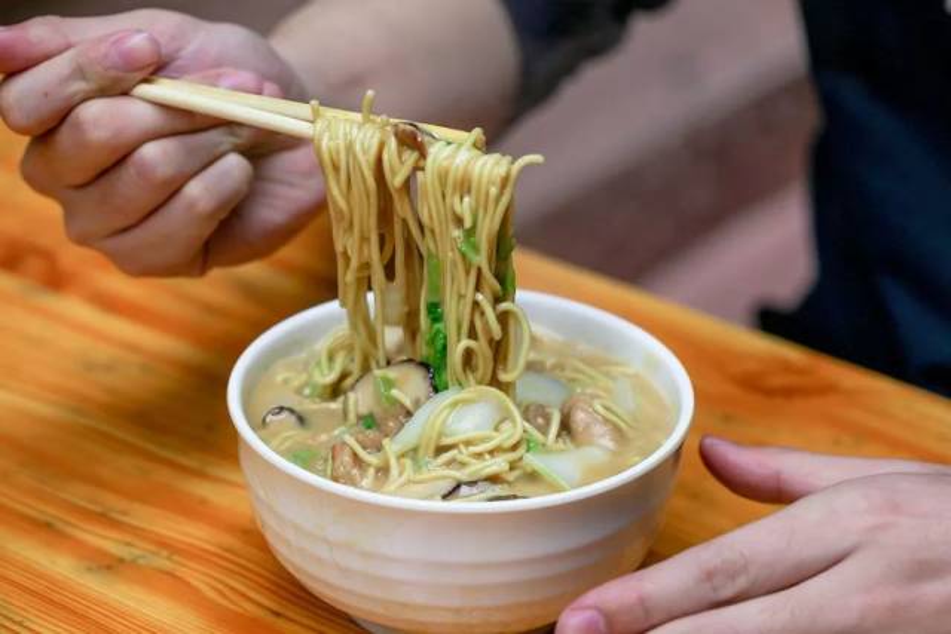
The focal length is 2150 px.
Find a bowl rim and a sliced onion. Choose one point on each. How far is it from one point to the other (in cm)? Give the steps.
Bowl rim: at (464, 508), depth ≈ 65.9 cm
Sliced onion: at (565, 465), depth ≈ 71.1 cm
Offset in the image plane ≈ 3.4 cm
Depth offset = 71.1 − 65.9 = 5.2 cm
Distance = √(offset in the image plane² + depth offset²) = √(3.4² + 5.2²) = 6.2 cm
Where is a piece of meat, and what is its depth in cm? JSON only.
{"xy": [589, 423], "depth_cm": 73.1}
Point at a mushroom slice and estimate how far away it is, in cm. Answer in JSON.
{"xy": [387, 397], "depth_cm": 74.1}
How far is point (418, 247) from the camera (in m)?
0.76
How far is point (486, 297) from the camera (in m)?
0.74
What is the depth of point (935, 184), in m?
0.96
